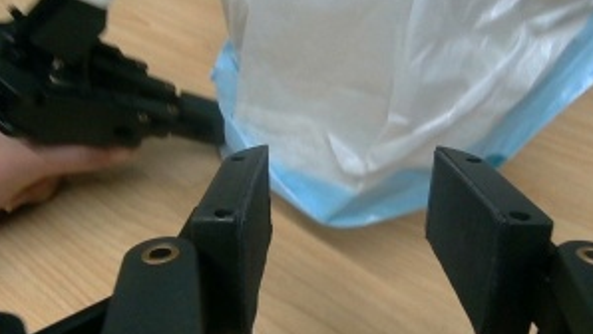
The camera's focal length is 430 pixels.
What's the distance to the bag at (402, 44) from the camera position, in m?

0.150 m

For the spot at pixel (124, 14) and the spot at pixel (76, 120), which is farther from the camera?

The spot at pixel (124, 14)

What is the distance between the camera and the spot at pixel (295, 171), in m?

0.210 m

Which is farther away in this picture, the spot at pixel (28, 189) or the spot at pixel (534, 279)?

The spot at pixel (28, 189)

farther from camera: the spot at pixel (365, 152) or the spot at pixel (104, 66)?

The spot at pixel (104, 66)

